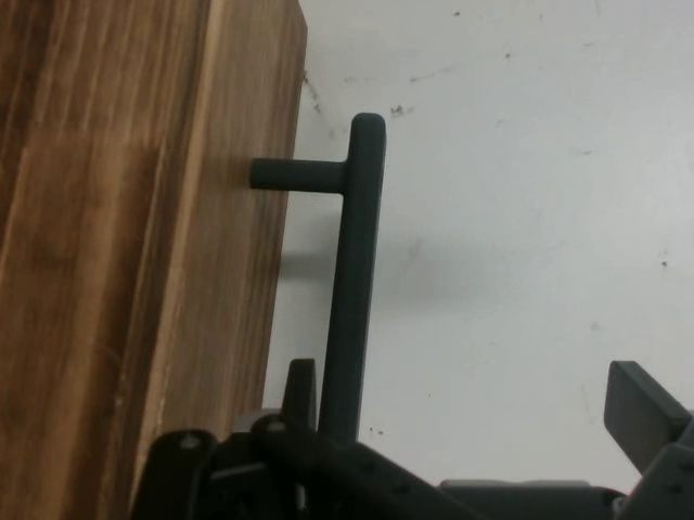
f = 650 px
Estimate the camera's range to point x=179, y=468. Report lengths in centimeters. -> 11.3 centimeters
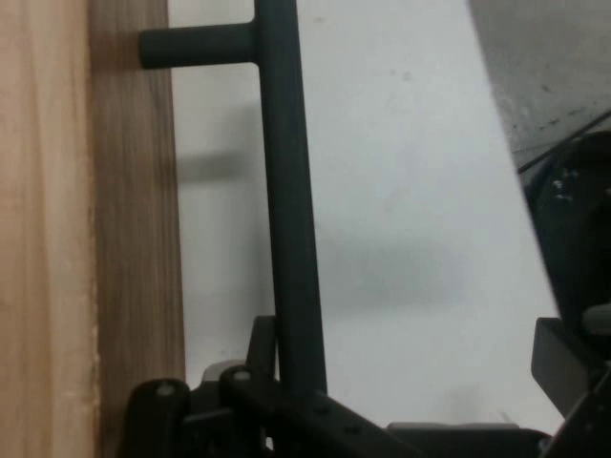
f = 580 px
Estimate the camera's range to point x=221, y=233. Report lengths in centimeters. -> 25.4 centimeters
